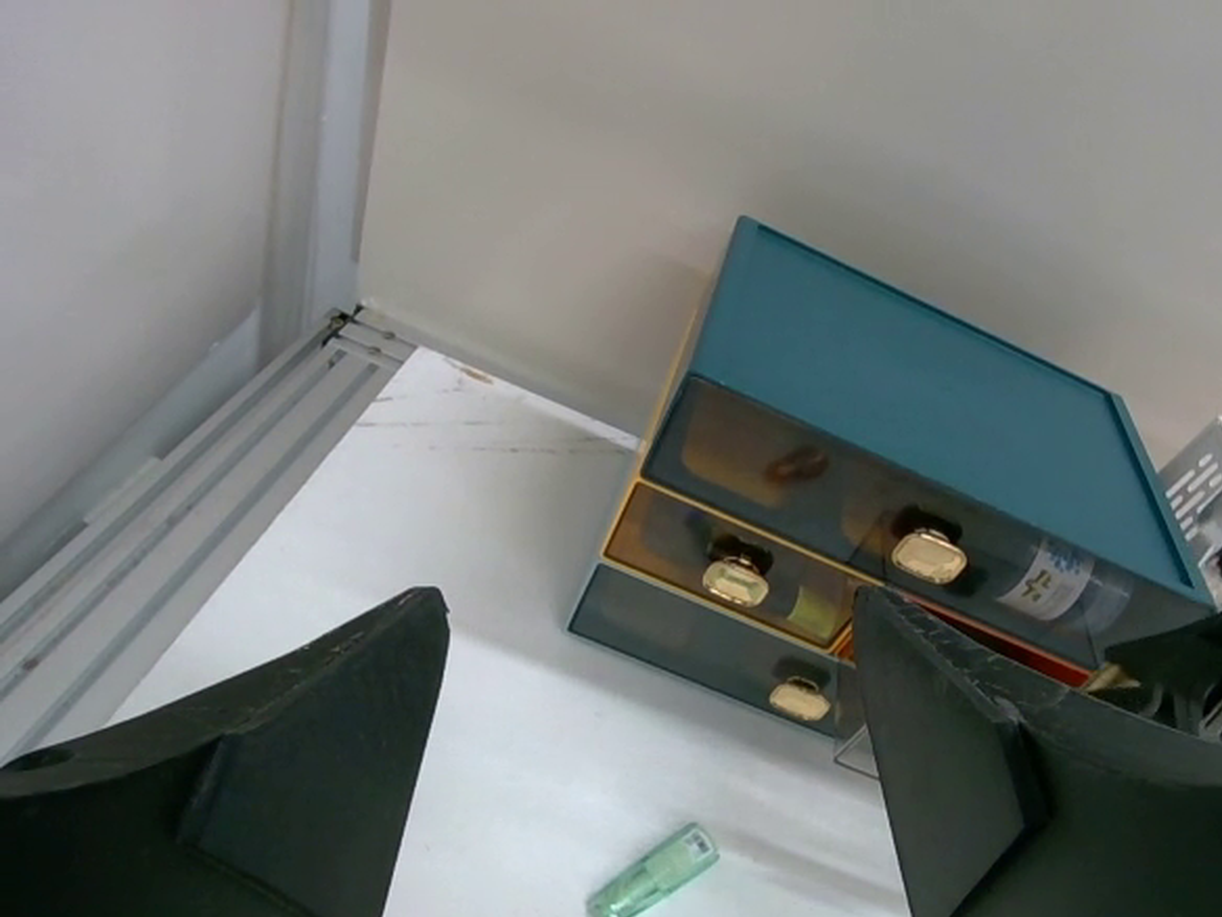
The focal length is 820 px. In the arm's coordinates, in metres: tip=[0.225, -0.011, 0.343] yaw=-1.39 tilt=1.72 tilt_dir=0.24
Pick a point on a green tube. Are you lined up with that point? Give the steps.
Green tube: pixel (655, 878)
Going straight down, the gripper lands: below the image
Offset right in the image ≈ 0.121 m
Offset up in the image ≈ 0.106 m
Image right, in the arm's axes = (cos(yaw), sin(yaw)) = (cos(-1.39), sin(-1.39)) = (0.180, -0.984)
Image up, in the arm's axes = (-sin(yaw), cos(yaw)) = (0.984, 0.180)
Move = offset right * image right + offset up * image up = 0.121 * (0.180, -0.984) + 0.106 * (0.984, 0.180) = (0.126, -0.100) m
Goal = tip + move = (0.225, -0.011) + (0.126, -0.100) = (0.351, -0.111) m
Distance to move = sqrt(0.126^2 + (-0.100)^2) = 0.161 m
Lined up (within 0.02 m)? 0.161 >= 0.02, so no
